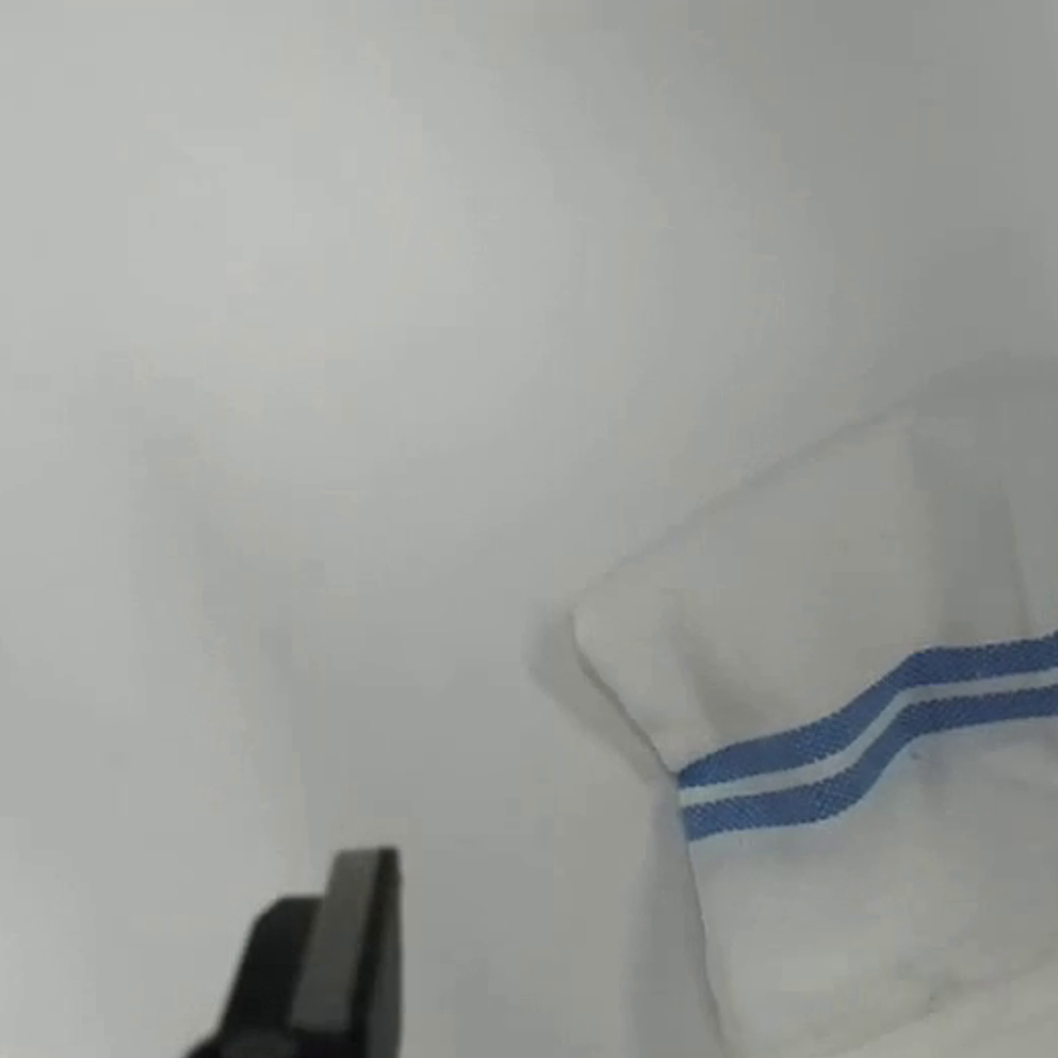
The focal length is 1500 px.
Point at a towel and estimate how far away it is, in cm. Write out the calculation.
Location: (879, 650)
Endpoints: (820, 443), (1032, 1010)
Size in the image = √((1032 − 820)² + (1010 − 443)²) = 605 px
Actual size ≈ 17.6 cm
Distance from the camera = focal length × actual size / size in the image = 1500 × 17.6 / 605 = 43.6 cm
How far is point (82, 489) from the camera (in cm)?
41.8
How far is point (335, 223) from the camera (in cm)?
39.4
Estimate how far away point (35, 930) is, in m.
0.455
